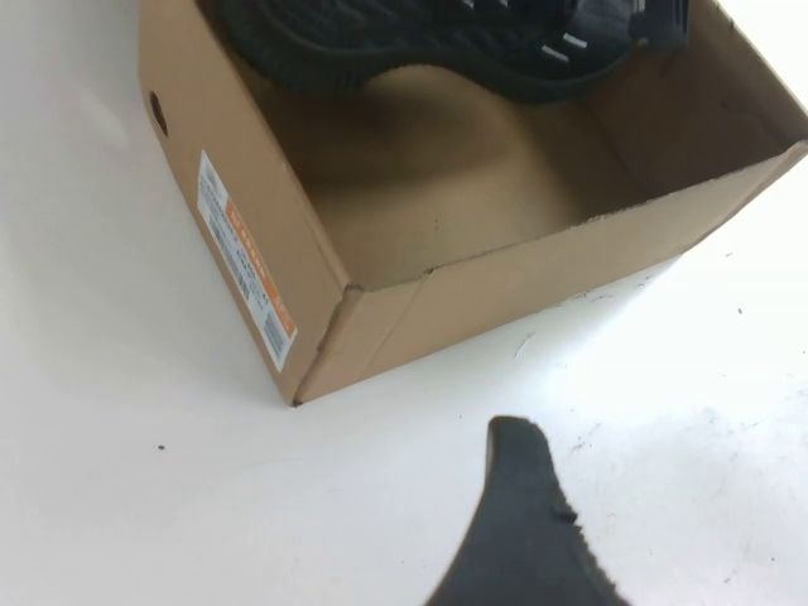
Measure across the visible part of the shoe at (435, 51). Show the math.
Real span: about 22.4 cm
Endpoints: (236, 51), (631, 51)
Apparent span = 631 - 236 = 395 px
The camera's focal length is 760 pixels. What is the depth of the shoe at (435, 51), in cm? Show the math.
Distance = focal length * real span / apparent span = 760 * 22.4 / 395 = 43.1 cm
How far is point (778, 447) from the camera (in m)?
0.492
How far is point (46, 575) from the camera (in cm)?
33.5
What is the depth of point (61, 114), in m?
0.448
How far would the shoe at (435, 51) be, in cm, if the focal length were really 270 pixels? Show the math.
Distance = focal length * real span / apparent span = 270 * 22.4 / 395 = 15.3 cm
